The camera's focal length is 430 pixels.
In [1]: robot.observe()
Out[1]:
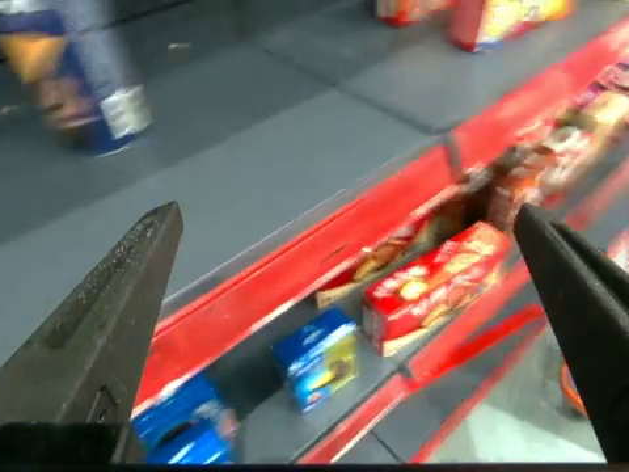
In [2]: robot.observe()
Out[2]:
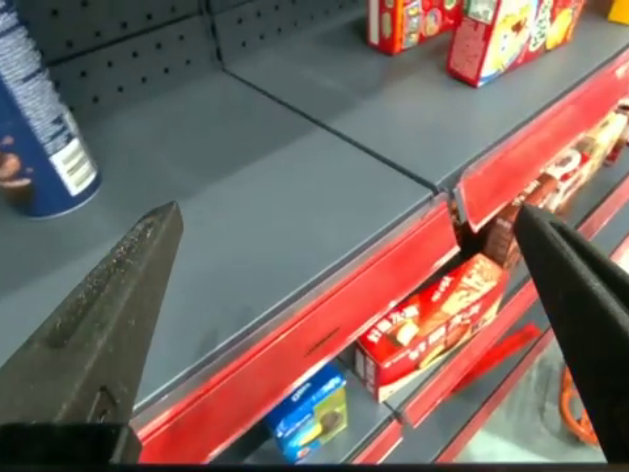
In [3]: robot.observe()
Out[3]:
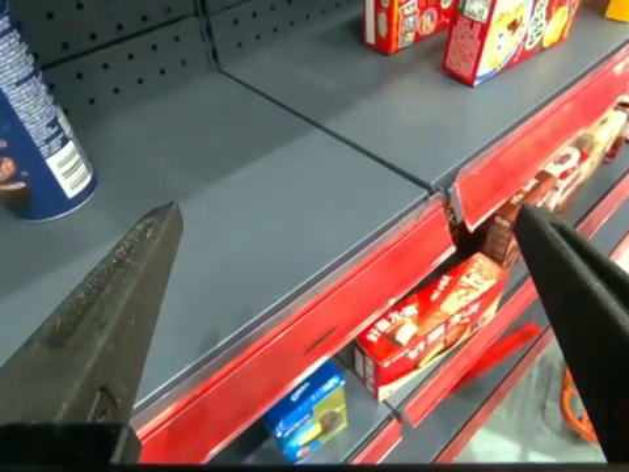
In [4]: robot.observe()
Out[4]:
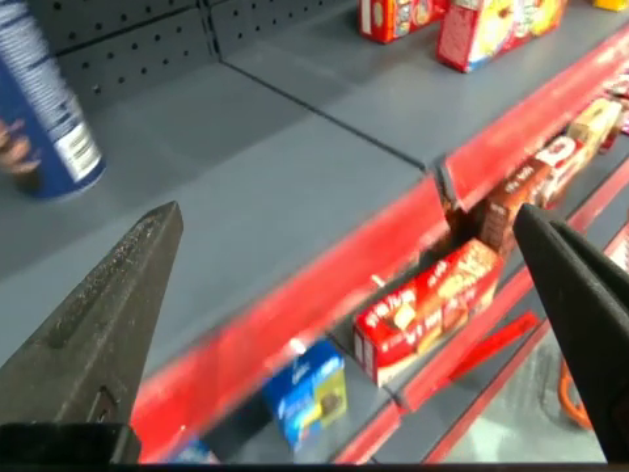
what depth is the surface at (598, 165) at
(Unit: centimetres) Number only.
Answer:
89.2
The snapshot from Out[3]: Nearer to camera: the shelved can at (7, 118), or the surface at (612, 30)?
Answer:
shelved can at (7, 118)
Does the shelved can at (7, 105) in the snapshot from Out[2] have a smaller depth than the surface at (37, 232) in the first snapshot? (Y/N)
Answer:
Y
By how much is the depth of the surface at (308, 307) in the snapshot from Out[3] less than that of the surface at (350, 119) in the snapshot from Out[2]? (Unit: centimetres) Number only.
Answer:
12.3
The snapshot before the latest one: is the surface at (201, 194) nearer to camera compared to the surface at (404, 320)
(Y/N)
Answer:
Y
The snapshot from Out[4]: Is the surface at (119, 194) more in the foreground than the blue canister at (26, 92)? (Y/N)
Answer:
N
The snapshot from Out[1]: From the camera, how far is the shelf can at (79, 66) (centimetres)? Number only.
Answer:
30.7
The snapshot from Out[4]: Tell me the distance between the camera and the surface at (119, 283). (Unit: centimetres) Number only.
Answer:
9.3
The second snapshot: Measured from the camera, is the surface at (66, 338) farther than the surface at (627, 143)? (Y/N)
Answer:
N
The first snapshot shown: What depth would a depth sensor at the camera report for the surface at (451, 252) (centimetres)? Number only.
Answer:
65.9
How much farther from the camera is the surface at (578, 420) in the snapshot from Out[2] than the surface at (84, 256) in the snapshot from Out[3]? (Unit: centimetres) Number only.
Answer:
73.2
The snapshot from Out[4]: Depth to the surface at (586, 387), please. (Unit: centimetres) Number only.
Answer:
9.3
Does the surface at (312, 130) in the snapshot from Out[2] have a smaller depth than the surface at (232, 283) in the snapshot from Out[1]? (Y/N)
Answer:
N
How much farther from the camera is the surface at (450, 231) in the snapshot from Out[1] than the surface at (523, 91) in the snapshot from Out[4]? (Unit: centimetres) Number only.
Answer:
39.3
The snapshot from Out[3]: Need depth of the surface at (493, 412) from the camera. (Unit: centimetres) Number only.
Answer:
105.9
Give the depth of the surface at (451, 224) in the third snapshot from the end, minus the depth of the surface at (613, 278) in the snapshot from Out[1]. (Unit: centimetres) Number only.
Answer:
21.1
